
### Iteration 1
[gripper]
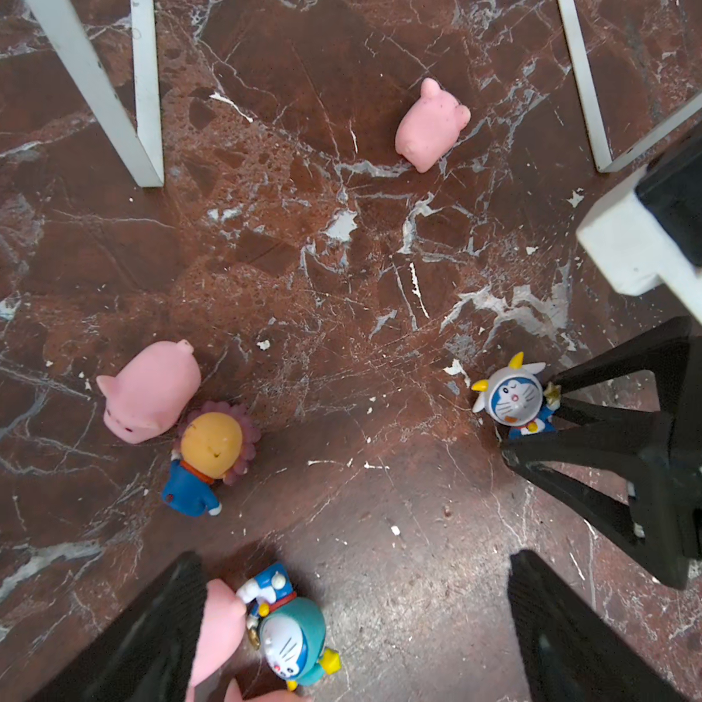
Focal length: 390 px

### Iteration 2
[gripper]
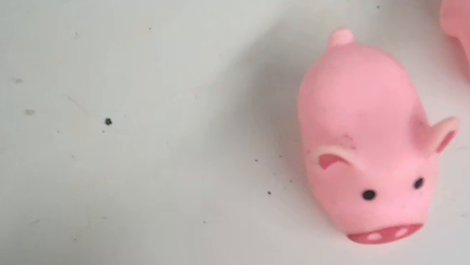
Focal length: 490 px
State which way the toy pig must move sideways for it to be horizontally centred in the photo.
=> left
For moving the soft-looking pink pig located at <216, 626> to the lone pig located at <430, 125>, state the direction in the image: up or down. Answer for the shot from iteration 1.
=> up
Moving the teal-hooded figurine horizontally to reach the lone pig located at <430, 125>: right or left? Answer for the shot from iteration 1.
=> right
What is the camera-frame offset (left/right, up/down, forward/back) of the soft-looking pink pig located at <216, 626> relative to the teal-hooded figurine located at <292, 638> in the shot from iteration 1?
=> 32mm to the left, 4mm up and 0mm forward
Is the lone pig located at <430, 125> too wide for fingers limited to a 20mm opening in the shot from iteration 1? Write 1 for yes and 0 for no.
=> 1
